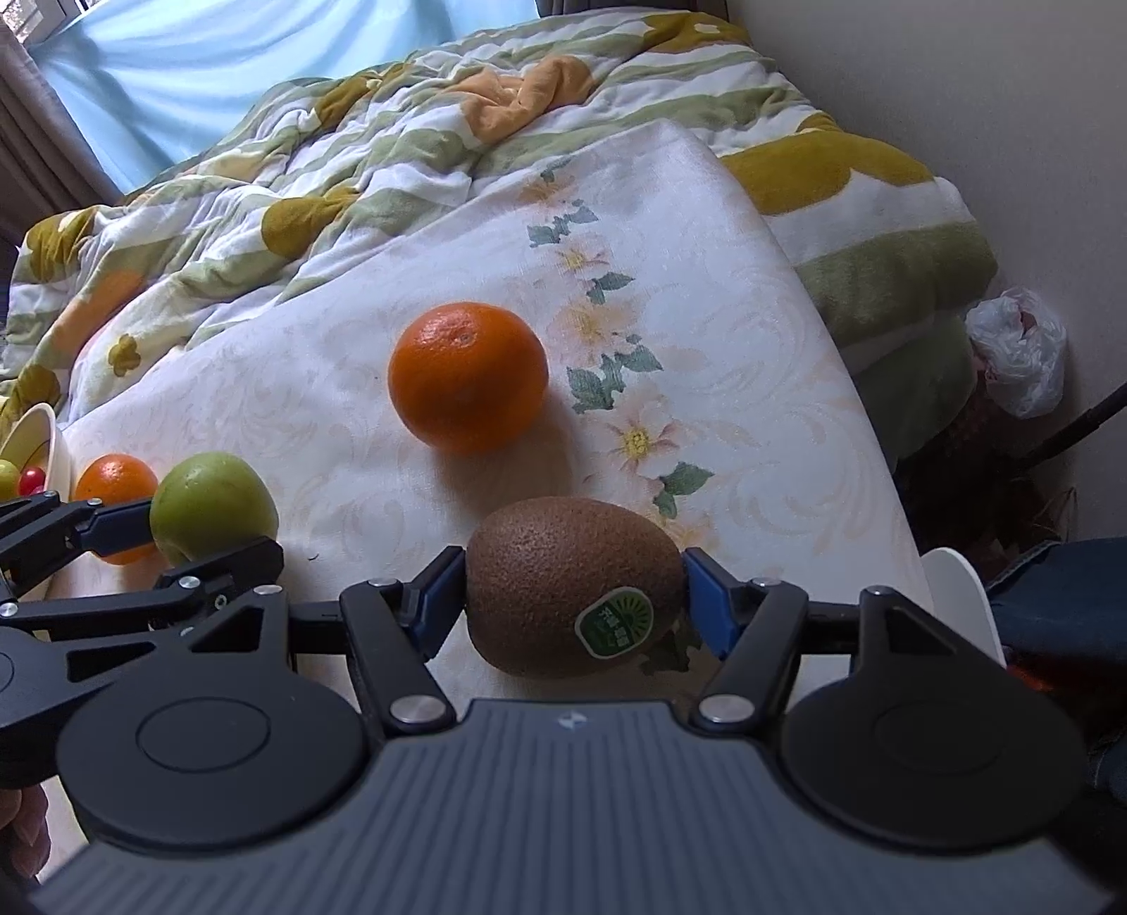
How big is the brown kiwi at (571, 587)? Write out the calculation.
Actual size ≈ 5.2 cm
Endpoints: (467, 587), (685, 587)
Apparent size = 685 - 467 = 218 px
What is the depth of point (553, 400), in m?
0.200
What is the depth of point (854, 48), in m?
0.561
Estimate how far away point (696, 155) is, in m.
0.236
